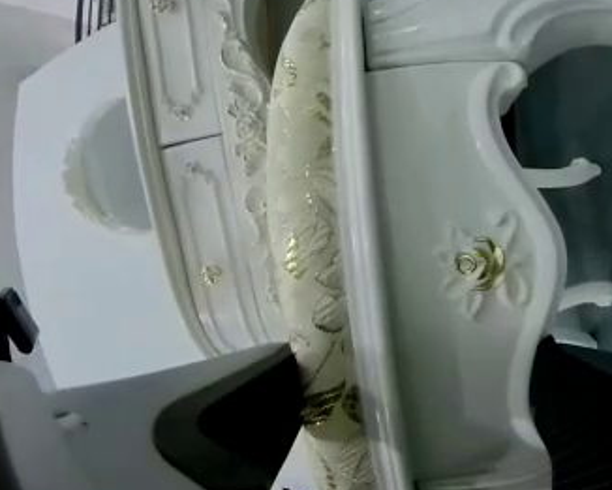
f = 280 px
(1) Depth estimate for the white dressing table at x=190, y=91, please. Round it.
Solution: Approx. 0.39 meters
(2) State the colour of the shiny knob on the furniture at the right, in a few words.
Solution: Gold.
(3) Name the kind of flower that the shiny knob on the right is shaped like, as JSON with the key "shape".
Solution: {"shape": "rose"}
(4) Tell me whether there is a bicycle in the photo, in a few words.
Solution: No, there isn't.
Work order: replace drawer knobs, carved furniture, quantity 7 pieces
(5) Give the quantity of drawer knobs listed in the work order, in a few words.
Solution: 7 pieces
